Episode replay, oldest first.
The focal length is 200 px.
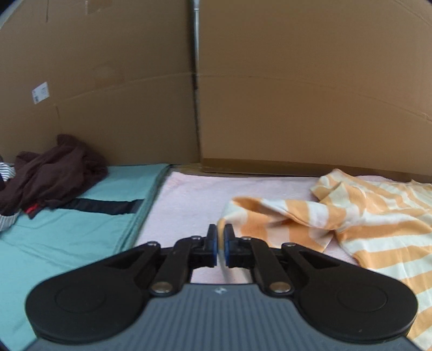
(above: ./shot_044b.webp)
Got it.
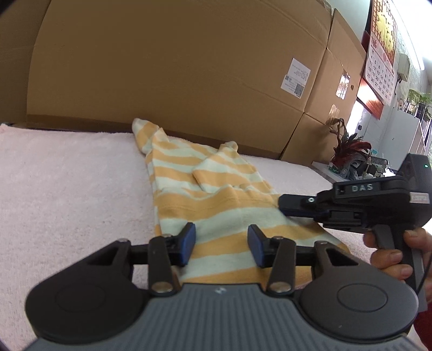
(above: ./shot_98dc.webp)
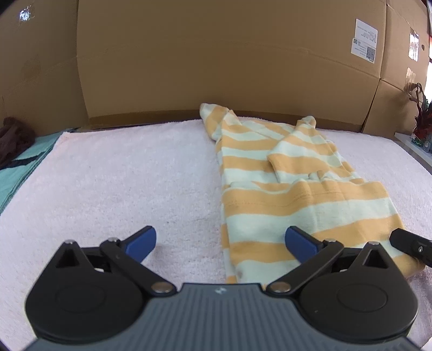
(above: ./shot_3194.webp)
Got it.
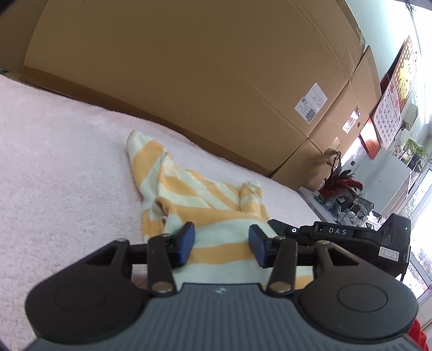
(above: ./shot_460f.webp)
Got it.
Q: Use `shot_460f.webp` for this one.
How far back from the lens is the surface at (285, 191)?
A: 51.3 cm
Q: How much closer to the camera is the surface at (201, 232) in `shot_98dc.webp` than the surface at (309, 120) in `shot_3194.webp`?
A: 20.0 cm
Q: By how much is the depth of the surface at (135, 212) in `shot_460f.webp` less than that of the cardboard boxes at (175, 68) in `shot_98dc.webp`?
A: 16.4 cm
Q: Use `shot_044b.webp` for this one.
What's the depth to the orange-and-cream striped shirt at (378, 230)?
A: 19.4 cm
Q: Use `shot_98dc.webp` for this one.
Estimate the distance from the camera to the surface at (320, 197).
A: 18.4 cm
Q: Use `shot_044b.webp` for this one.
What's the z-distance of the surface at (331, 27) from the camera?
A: 20.0 cm
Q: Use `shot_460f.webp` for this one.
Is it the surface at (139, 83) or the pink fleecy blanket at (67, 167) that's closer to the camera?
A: The pink fleecy blanket at (67, 167)
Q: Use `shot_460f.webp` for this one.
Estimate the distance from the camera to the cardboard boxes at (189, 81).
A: 32.1 cm
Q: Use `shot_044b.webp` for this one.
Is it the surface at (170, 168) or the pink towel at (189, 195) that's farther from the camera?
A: The surface at (170, 168)
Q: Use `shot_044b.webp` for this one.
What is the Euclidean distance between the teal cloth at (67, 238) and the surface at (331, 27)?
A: 48.6 cm
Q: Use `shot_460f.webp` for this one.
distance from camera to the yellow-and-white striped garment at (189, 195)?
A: 20.7 cm
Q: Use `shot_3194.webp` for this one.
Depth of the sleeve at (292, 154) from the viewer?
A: 24.0 cm
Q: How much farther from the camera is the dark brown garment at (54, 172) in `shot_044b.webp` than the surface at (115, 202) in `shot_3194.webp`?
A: 8.2 cm
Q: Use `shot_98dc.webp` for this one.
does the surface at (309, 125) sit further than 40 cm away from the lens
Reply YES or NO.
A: YES
